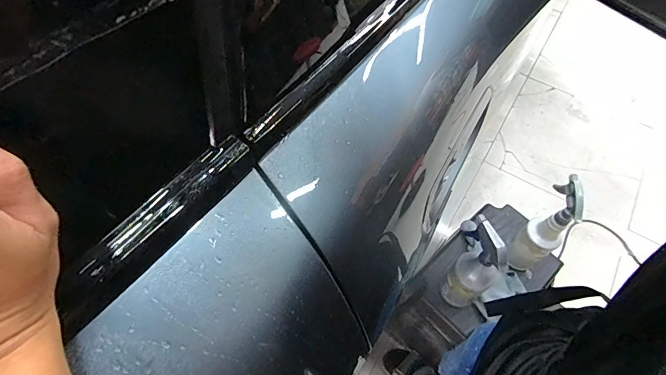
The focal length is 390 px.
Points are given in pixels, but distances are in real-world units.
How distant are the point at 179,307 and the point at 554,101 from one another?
214.5 centimetres

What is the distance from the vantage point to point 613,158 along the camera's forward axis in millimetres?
1809

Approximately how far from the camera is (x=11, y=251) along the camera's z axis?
0.536 feet

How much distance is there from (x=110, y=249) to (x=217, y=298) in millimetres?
73

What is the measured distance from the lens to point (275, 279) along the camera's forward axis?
286mm

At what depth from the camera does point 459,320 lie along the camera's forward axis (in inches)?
39.03

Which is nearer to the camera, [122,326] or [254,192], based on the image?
[122,326]

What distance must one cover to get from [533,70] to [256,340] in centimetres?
223.7

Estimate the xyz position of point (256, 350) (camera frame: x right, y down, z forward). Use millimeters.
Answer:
(-53, 113, 273)

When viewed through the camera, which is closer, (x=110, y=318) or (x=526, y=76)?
(x=110, y=318)

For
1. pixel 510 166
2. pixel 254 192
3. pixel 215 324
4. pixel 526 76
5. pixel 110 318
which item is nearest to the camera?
pixel 110 318

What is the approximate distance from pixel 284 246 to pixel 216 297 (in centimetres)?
5.9

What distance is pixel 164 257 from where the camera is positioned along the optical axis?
0.256 metres

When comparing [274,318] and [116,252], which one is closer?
[116,252]

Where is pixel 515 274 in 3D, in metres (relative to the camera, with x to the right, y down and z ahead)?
(0.476, 0.227, 1.026)

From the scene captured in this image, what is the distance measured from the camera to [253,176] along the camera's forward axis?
0.295m

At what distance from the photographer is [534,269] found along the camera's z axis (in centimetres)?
105.1

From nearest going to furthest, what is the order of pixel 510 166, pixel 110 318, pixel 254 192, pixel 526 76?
pixel 110 318 → pixel 254 192 → pixel 510 166 → pixel 526 76

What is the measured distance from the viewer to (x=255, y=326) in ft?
0.896

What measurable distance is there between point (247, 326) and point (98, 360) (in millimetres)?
88

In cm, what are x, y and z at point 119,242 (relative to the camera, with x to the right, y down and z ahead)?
(-13.3, 3.4, 24.6)

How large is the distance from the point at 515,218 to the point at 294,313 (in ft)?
3.302

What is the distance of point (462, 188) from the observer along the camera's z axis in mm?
1650
